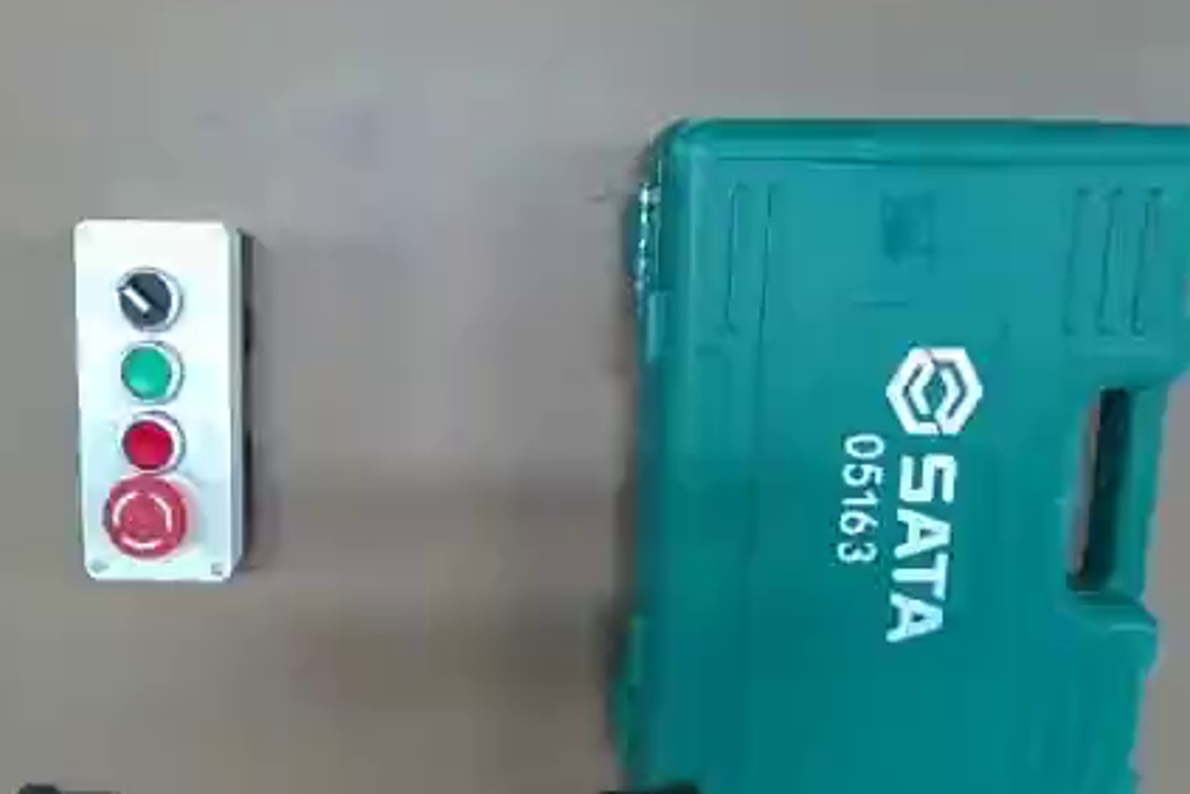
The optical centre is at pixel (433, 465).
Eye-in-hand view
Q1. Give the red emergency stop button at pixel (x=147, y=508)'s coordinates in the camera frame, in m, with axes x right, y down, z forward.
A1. [-0.132, 0.020, 0.502]

